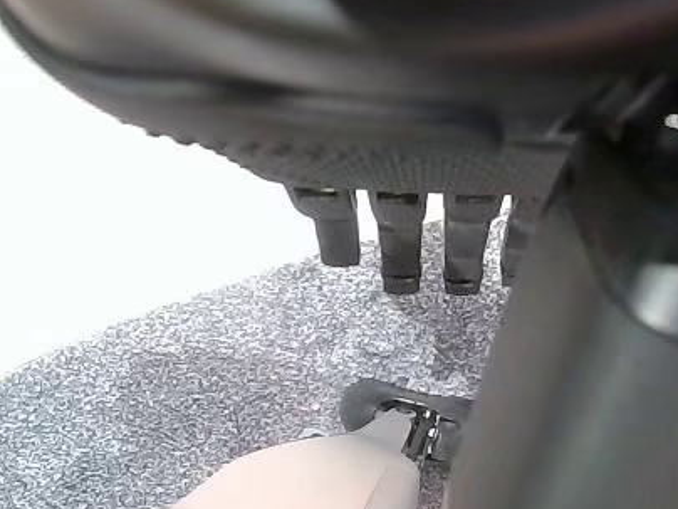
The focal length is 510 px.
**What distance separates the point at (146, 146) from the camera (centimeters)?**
about 55.9 centimeters

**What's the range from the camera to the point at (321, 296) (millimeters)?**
about 514 millimeters

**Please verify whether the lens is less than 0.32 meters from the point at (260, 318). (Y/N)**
N

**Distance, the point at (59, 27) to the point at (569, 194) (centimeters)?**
about 5.8 centimeters

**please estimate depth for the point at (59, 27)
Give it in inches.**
about 2.3 inches

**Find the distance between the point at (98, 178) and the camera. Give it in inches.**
about 22.1 inches

